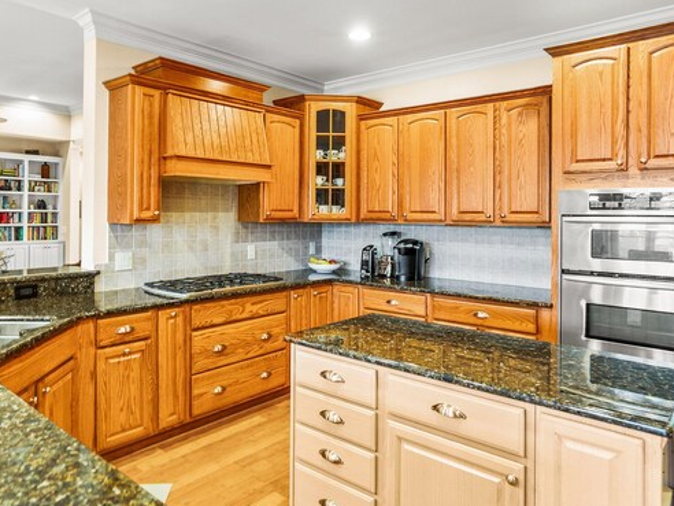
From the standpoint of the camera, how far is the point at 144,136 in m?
3.17

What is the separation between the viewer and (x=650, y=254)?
289 centimetres

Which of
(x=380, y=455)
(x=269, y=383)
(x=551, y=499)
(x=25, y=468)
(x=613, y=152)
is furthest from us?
(x=269, y=383)

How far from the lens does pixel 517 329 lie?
11.2ft

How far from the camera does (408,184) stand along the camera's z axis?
4.15m

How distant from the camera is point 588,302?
3.08 meters

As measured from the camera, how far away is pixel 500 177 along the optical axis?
3.70m

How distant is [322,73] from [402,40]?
3.39 ft

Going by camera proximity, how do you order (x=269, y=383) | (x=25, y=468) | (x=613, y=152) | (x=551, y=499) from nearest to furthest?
(x=25, y=468) < (x=551, y=499) < (x=613, y=152) < (x=269, y=383)

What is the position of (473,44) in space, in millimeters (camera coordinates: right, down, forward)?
(1005, -1546, 3859)

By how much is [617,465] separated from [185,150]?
2.88m

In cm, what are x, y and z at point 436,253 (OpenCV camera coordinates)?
(83, 0, 440)

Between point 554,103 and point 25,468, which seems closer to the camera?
point 25,468

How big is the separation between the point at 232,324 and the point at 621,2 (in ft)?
10.2

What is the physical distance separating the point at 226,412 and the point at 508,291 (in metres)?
2.14

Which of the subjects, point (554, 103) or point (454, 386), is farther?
point (554, 103)

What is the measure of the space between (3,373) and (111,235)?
1673mm

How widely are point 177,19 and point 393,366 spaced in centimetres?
268

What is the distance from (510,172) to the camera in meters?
3.65

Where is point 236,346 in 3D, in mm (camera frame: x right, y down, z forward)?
(-696, 641, 3511)

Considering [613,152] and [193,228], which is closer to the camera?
[613,152]

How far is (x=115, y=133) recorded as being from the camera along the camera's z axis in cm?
325

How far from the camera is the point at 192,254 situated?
396 centimetres
